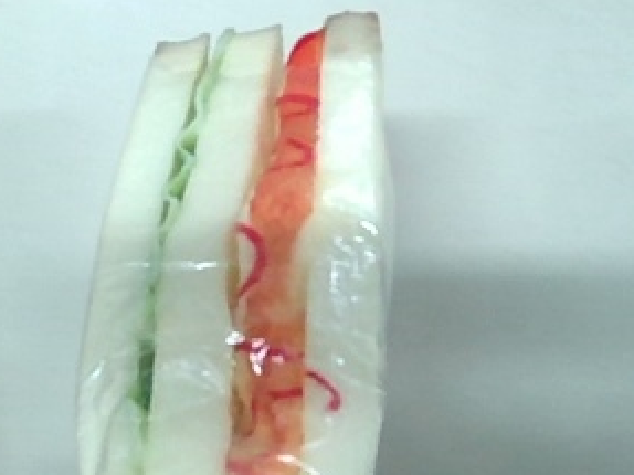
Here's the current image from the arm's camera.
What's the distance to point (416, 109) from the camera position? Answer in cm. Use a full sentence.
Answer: Looking through the camera, point (416, 109) is about 27.5 cm away.
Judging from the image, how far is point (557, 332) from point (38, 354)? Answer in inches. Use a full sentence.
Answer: Going straight from point (557, 332) to point (38, 354) covers 6.9 in.
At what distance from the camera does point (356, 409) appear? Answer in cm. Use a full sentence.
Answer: Point (356, 409) has a depth from the camera of 12.6 cm.
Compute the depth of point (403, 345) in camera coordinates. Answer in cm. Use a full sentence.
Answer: Point (403, 345) is at a depth of 28.6 cm.
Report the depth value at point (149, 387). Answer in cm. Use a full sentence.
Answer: The estimated depth of point (149, 387) from the camera is 12.8 cm.
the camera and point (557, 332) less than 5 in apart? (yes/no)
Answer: no
